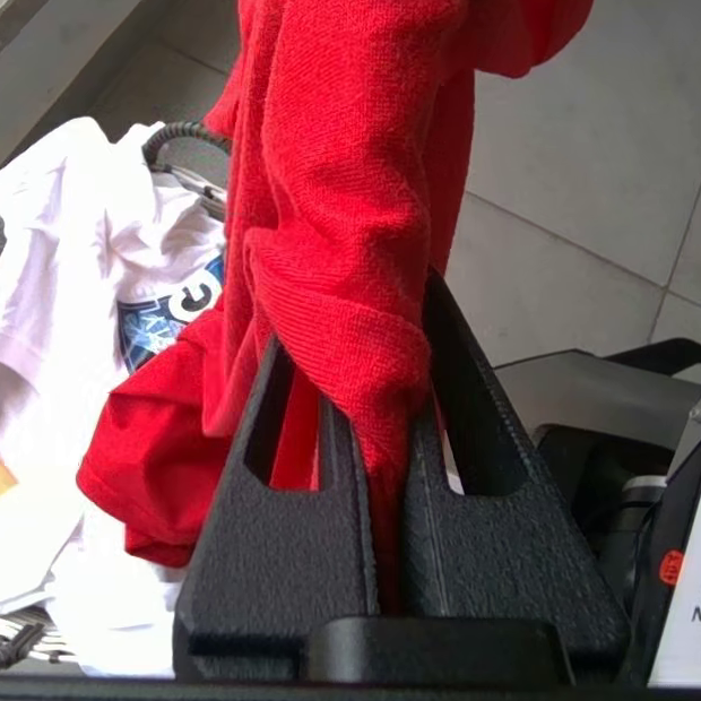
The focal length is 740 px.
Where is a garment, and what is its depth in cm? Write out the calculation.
Pixel: (107, 269)
Opposite edges: (47, 611), (109, 143)
Size in the image = √((109 - 47)² + (611 - 143)²) = 472 px
True size ≈ 36.2 cm
Depth = focal length × true size / size in the image = 740 × 36.2 / 472 = 56.8 cm
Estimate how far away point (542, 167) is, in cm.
110.4
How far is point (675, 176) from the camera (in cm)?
112.3
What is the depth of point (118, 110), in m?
1.051
